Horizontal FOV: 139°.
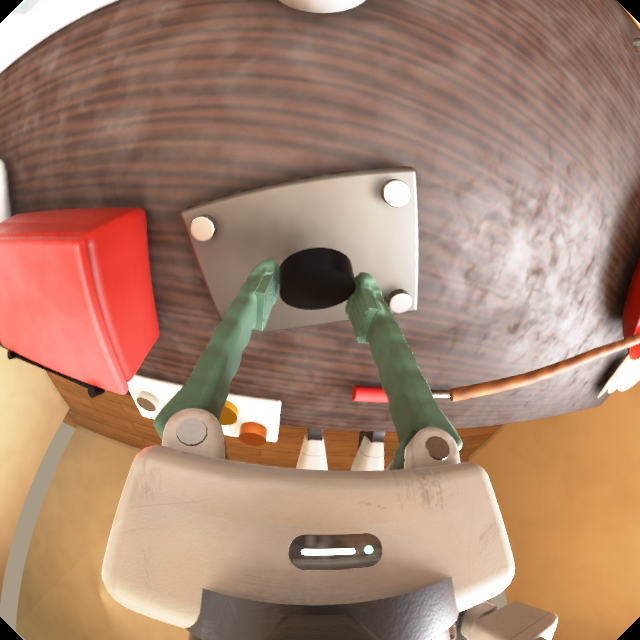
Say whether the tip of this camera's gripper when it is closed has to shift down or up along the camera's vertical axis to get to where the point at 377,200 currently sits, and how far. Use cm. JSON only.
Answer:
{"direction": "up", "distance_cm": 7.3}

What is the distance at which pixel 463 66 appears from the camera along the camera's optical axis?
12.8 centimetres

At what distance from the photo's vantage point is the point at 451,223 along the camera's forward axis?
219mm

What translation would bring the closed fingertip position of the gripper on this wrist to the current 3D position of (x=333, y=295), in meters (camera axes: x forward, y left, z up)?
(-0.006, -0.013, -0.005)

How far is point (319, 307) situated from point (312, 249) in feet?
0.155

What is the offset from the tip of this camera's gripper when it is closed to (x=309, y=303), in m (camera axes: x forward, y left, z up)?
(0.000, 0.003, -0.010)

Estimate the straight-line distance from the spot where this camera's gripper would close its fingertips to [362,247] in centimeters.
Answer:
6.7

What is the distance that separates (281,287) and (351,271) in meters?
0.043

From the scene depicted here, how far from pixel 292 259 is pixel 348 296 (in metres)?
0.046

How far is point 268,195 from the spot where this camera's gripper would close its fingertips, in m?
0.084

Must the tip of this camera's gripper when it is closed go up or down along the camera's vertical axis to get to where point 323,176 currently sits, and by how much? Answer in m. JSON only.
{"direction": "up", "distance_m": 0.088}

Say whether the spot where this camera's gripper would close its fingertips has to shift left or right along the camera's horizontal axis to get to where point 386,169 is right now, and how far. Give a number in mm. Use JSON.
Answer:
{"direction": "right", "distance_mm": 55}

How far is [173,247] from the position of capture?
8.93 inches

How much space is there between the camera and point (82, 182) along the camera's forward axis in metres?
0.171

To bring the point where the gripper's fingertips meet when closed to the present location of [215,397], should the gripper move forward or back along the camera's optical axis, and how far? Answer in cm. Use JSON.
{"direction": "back", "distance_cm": 9.1}

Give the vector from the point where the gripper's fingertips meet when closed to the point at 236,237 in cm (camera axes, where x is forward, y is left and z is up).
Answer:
(2.9, 6.5, 4.7)

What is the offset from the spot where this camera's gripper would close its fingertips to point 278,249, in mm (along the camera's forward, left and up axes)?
(37, 31, 37)

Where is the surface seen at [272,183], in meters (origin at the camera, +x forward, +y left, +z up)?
(0.190, 0.038, 0.110)

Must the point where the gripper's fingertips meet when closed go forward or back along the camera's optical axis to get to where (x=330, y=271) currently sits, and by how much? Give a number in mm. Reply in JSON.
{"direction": "back", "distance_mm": 31}

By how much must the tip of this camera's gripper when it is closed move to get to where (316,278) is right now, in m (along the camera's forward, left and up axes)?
(-0.026, -0.002, 0.002)
